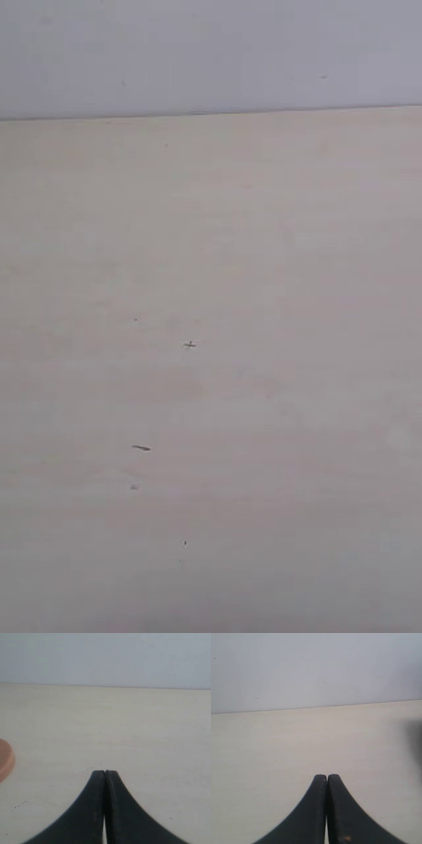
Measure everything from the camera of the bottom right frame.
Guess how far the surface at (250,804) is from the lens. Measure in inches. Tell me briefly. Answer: The surface at (250,804) is at a depth of 14.7 in.
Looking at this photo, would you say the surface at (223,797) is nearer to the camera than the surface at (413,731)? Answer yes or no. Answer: Yes.
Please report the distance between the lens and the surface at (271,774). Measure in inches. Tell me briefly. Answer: The depth of the surface at (271,774) is 17.2 in.
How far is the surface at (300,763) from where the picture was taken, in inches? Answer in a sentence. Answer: The distance from the camera to the surface at (300,763) comes out to 18.2 in.
